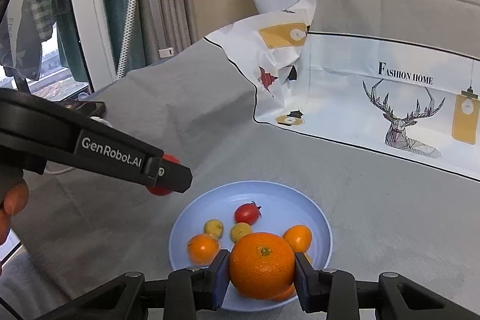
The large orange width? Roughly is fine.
3 centimeters
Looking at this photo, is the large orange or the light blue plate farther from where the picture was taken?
the light blue plate
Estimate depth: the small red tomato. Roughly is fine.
35 centimeters
